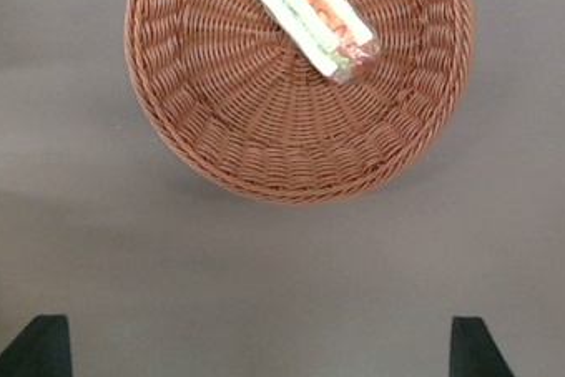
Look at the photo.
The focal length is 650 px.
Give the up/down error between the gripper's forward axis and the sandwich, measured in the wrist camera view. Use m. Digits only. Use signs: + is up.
0.087
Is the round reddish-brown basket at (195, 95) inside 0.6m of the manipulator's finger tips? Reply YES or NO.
YES.
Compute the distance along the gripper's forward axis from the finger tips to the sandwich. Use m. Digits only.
0.347
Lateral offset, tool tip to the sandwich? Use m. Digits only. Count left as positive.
-0.009
